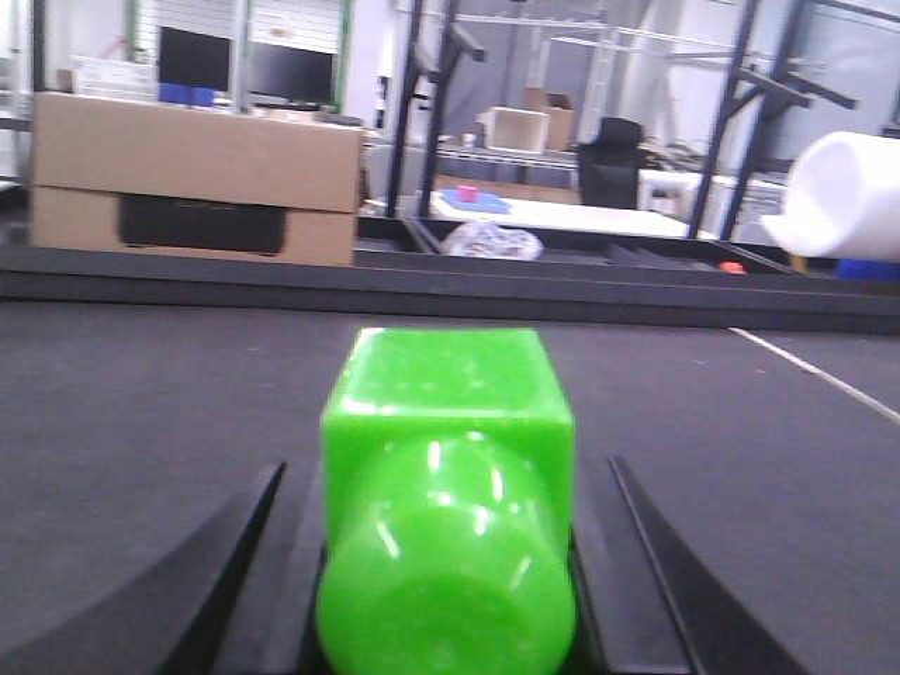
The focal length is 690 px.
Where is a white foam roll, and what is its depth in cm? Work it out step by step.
Position in the image: (843, 190)
Edges: (829, 257), (837, 132)
Size in the image = √((837 - 829)² + (257 - 132)²) = 125 px
Real size ≈ 30.6 cm
Distance from the camera = focal length · real size / size in the image = 690 · 30.6 / 125 = 168.9 cm
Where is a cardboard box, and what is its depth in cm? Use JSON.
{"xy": [196, 176], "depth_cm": 99.4}
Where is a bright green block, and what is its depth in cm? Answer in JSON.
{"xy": [446, 423], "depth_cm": 9.5}
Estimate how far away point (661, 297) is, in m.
1.207
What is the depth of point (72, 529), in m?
0.543
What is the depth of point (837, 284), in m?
1.555
